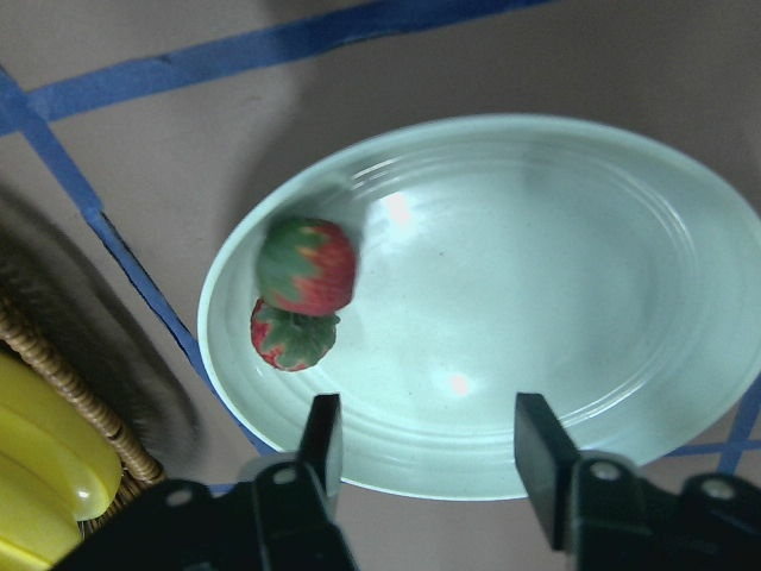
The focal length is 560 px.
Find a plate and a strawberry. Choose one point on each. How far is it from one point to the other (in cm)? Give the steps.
Plate: at (561, 258), depth ≈ 18.6 cm
Strawberry: at (307, 258), depth ≈ 16.9 cm
Gap across the image ≈ 8.2 cm
Depth gap = 18.6 − 16.9 = 1.7 cm
Straight-line distance = √(gap across the image² + depth gap²) = √(8.2² + 1.7²) = 8.4 cm
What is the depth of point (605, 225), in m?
0.174
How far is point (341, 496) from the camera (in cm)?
33.0
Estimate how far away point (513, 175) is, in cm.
16.0
